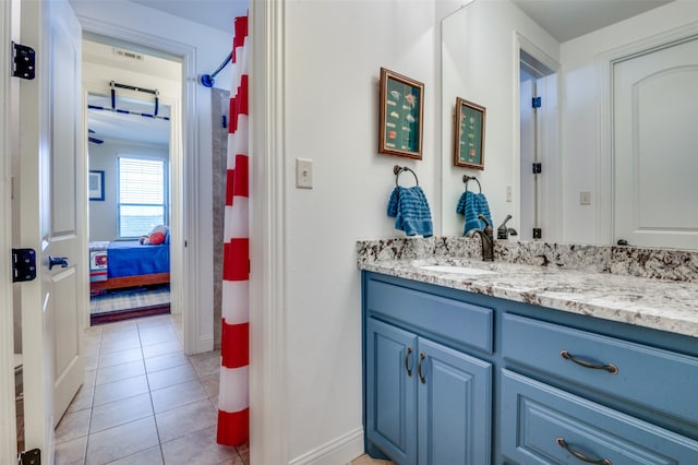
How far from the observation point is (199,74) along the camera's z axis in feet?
8.71

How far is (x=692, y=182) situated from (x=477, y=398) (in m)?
0.94

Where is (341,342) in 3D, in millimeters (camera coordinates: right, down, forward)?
(-30, 467, 1431)

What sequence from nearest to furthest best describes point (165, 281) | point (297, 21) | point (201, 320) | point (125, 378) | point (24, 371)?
1. point (24, 371)
2. point (297, 21)
3. point (125, 378)
4. point (201, 320)
5. point (165, 281)

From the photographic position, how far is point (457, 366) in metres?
1.10

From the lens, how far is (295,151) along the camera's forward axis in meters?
1.27

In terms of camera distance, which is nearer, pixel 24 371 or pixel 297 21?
pixel 24 371

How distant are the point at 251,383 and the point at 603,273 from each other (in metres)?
1.42

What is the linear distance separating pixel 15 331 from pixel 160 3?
2.28m

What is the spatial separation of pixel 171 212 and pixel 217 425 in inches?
106

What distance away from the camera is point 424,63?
174 cm

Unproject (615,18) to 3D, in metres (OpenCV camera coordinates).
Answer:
(0.95, -0.76, 1.20)

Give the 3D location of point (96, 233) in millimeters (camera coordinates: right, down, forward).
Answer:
(-4850, 10, 6457)

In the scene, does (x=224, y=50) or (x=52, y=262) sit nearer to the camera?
(x=52, y=262)

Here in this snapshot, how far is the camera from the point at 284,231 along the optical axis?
4.08ft

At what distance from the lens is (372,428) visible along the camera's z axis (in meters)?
1.46

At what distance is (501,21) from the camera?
1.62 metres

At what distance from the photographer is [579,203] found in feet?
4.26

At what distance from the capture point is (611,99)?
1203 millimetres

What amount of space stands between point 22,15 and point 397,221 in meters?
1.46

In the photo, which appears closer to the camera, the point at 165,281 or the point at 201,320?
the point at 201,320

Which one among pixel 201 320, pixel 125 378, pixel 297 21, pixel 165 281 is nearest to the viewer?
pixel 297 21

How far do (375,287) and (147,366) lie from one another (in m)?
1.99
